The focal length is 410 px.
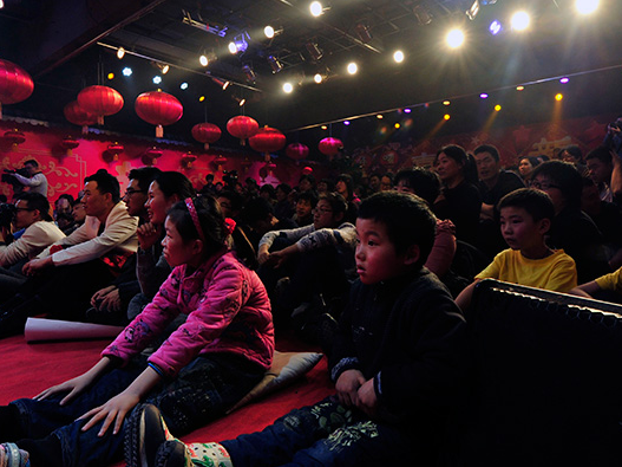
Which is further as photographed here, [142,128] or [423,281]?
[142,128]

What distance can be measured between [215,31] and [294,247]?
5208 mm

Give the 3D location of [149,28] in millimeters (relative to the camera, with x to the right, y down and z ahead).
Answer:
(-2954, -3754, 7363)

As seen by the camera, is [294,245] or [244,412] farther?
[294,245]

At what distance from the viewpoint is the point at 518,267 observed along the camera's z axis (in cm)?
186

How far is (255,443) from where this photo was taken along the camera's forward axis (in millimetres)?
1252

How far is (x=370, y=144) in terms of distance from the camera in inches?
508

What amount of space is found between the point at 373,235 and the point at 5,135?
32.0 ft

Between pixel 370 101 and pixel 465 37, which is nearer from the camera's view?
pixel 465 37

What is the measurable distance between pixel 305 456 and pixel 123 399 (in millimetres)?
647

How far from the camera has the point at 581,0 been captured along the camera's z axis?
553 centimetres

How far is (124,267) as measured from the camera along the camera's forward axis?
3.16m

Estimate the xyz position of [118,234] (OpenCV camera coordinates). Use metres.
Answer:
(-1.39, 0.00, 3.00)

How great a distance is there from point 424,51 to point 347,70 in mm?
1634

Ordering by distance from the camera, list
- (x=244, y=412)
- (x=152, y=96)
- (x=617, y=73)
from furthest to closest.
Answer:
(x=617, y=73) > (x=152, y=96) > (x=244, y=412)

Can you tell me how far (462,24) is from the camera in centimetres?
635

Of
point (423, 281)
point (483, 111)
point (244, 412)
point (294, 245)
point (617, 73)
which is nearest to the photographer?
point (423, 281)

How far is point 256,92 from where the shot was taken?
10880 mm

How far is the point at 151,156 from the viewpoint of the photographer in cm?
1022

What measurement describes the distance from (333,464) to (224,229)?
39.3 inches

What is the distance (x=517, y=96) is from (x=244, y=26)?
647cm

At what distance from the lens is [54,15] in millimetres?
6061

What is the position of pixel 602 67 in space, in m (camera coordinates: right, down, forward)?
(4.51, -2.57, 6.12)
